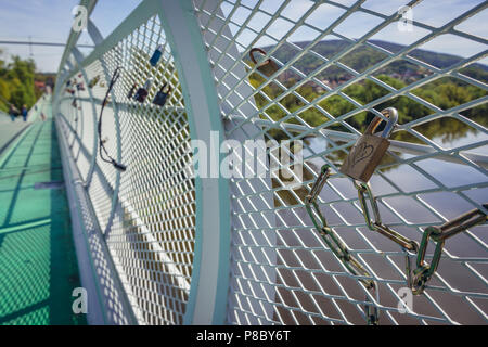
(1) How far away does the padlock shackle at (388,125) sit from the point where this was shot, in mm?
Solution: 292 mm
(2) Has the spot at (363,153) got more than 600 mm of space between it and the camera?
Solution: nope
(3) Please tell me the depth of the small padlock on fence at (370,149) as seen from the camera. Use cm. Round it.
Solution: 29 cm
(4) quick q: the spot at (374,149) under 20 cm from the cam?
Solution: nope
